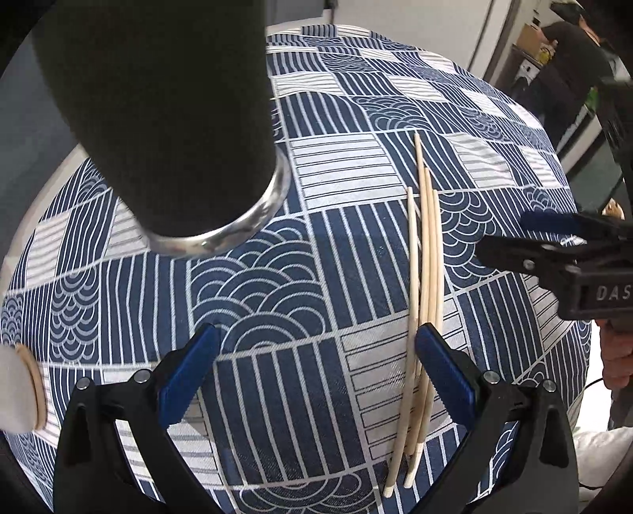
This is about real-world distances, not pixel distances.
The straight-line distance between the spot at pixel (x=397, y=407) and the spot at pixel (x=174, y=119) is 15.9 cm.
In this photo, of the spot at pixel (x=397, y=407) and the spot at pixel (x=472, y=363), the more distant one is the spot at pixel (x=397, y=407).
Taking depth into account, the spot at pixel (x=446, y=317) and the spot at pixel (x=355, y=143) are 14.6 cm apart.
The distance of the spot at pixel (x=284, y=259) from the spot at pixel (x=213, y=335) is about 5.6 cm.
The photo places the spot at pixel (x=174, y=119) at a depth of 6.4 cm.
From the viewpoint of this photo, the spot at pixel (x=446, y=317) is 12.3 cm away.
